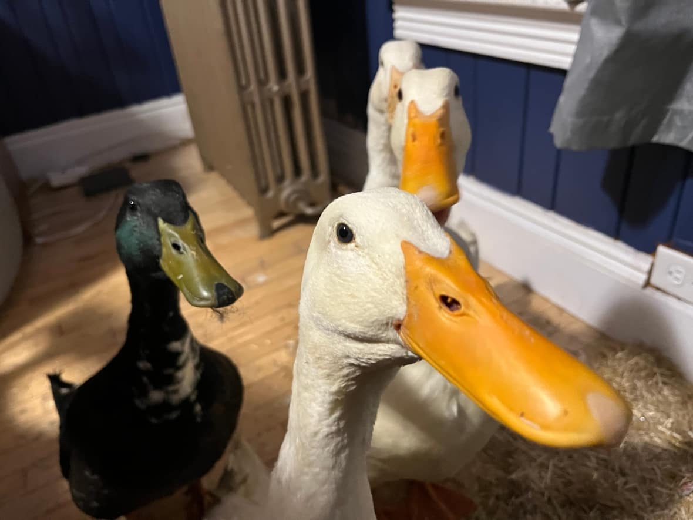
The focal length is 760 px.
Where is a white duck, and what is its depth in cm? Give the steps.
Position in the image: (384, 110)
Edges: (374, 187), (396, 39)
Span in pixels = sqrt((396 - 374)^2 + (187 - 39)^2) = 150 px
Actual span ≈ 17.0 cm
Distance from the camera = focal length * actual span / span in pixels = 760 * 17.0 / 150 = 86.1 cm
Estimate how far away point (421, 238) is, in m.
0.461
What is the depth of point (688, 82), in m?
0.741
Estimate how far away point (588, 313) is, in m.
1.005
